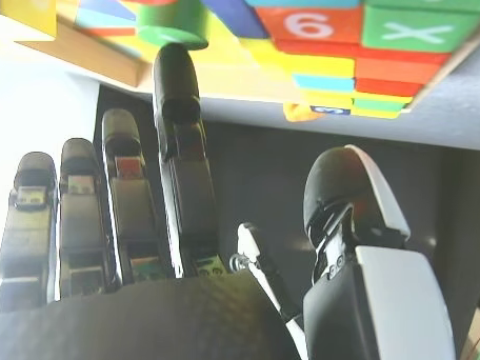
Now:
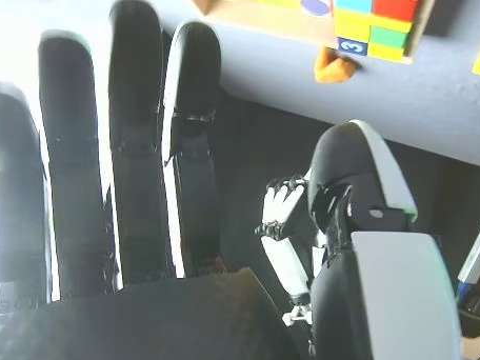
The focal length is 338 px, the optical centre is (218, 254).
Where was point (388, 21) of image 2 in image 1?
[380, 96]
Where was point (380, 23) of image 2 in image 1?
[367, 97]
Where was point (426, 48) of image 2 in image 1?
hidden
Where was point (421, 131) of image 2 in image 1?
[416, 133]
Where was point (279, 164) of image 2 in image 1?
[263, 184]
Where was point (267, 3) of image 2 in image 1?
[208, 61]
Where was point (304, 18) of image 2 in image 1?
[259, 73]
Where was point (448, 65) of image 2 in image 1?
[453, 92]
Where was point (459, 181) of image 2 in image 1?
[459, 155]
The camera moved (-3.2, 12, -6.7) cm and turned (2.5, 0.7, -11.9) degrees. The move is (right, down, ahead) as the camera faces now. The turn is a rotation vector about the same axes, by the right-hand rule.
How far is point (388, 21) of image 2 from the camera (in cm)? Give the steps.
Match in image 1: (380, 96)
Lens distortion: too large to triangulate
Depth by eye ≈ 24.2 cm
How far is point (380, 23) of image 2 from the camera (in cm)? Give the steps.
Match in image 1: (367, 97)
Lens distortion: too large to triangulate
Depth by eye ≈ 24.9 cm
